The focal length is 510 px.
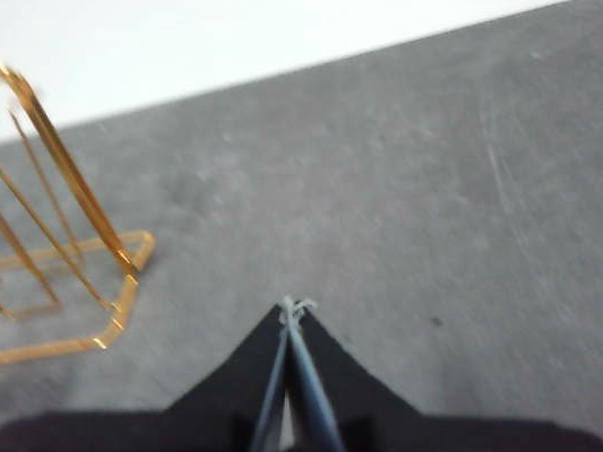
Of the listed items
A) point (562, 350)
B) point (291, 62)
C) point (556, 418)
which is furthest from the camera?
point (291, 62)

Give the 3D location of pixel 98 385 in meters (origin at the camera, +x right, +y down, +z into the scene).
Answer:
(-0.126, 0.099, 0.318)

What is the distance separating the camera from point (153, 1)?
26.87 inches

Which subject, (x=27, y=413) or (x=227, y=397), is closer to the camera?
(x=227, y=397)

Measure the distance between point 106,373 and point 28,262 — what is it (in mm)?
166

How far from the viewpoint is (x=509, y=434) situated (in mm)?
57

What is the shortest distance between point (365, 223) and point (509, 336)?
0.142m

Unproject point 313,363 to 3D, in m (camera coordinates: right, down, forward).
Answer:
(0.002, 0.026, 0.097)

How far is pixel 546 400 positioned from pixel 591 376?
2.5cm

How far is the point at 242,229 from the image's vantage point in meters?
0.423

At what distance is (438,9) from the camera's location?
0.700m

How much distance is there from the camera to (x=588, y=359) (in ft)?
0.834

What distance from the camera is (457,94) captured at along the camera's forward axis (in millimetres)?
535

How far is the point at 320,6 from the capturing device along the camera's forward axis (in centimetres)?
69.2

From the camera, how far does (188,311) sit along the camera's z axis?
13.97 inches

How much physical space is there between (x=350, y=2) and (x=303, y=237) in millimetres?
438

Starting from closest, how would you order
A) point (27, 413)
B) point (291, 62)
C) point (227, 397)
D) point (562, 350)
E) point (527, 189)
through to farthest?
point (227, 397)
point (562, 350)
point (27, 413)
point (527, 189)
point (291, 62)

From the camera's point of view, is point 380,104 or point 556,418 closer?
point 556,418

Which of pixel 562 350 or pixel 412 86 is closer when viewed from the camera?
pixel 562 350

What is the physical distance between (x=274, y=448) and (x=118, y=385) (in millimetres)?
239

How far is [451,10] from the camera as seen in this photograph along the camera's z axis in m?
0.702

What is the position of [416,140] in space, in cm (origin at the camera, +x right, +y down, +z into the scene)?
(10.7, -8.0, 47.5)

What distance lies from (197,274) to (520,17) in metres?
0.573
